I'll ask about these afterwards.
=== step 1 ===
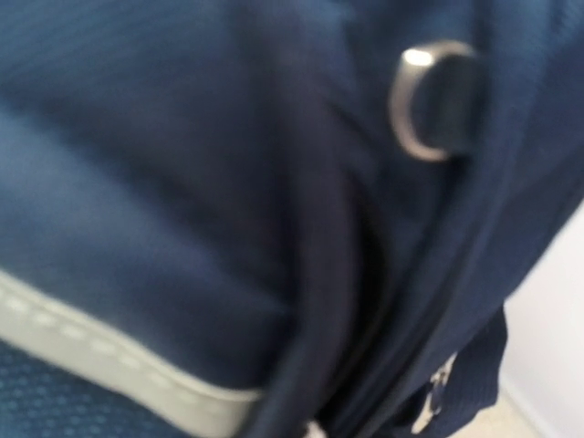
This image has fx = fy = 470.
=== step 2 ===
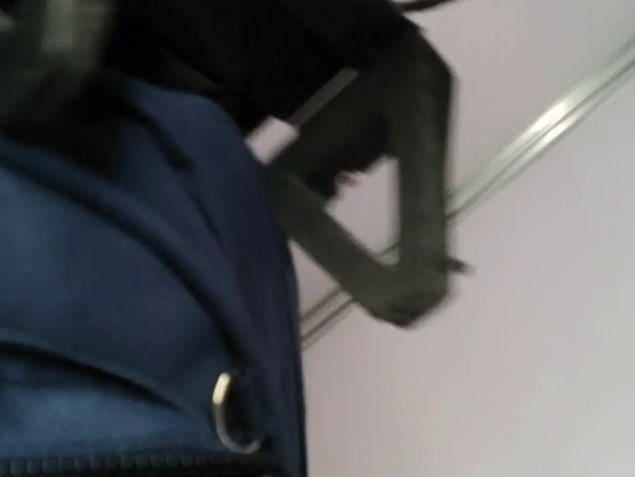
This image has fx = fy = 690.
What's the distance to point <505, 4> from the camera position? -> 74.5 cm
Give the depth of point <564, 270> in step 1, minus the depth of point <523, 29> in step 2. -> -27.7 cm
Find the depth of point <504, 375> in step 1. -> 55.2 cm
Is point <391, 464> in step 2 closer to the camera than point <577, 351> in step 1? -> no
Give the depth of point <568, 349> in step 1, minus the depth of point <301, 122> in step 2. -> 29.4 cm
